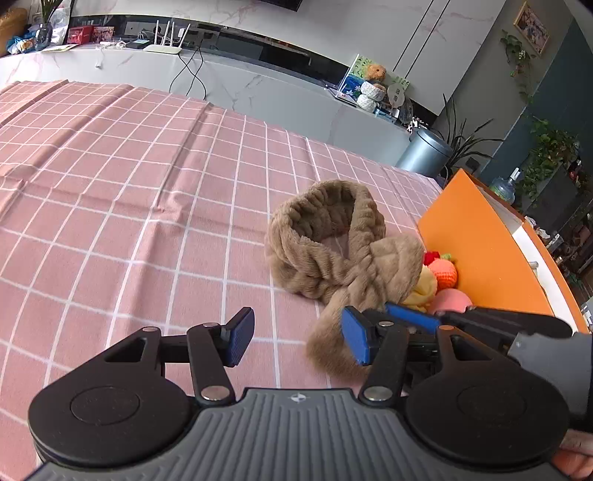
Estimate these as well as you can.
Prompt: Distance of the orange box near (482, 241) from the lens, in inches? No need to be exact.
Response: Close to 11 inches.

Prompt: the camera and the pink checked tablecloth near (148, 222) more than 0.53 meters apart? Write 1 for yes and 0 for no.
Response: 0

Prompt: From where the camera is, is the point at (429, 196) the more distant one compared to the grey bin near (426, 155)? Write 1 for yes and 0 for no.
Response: 0

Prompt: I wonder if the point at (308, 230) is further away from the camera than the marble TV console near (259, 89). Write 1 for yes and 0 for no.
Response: 0

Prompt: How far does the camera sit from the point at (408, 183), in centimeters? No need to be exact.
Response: Looks like 52 centimeters.

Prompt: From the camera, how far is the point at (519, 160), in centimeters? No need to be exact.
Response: Maybe 189 centimeters.

